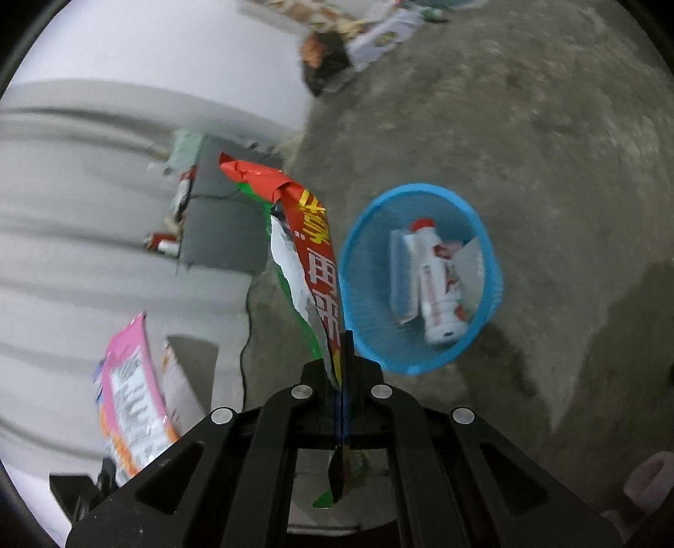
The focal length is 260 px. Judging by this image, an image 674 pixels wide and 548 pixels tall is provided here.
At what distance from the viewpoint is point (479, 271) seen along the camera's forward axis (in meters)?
0.28

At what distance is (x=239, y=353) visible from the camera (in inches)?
48.55

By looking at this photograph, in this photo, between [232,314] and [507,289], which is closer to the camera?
[507,289]

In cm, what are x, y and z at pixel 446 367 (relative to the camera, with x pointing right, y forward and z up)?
(21.4, 48.5, -18.1)

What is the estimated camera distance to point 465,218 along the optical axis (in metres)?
0.27

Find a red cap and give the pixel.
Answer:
[423, 224]

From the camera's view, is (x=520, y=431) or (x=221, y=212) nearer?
(x=520, y=431)

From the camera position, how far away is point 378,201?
380 mm

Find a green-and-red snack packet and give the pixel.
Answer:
(314, 256)

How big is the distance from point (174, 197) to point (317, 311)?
4.406 ft

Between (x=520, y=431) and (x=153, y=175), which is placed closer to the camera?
(x=520, y=431)

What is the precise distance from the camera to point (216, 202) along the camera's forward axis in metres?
0.96

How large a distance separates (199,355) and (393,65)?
3.488 ft

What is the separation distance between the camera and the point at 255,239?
1097 millimetres

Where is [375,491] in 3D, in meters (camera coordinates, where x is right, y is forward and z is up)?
(0.080, 0.482, -0.526)

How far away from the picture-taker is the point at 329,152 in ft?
2.86

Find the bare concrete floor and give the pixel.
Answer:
(547, 126)

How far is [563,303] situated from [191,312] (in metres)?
1.33

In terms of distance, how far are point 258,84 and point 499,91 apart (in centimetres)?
98.4

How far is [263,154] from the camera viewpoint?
1071 mm
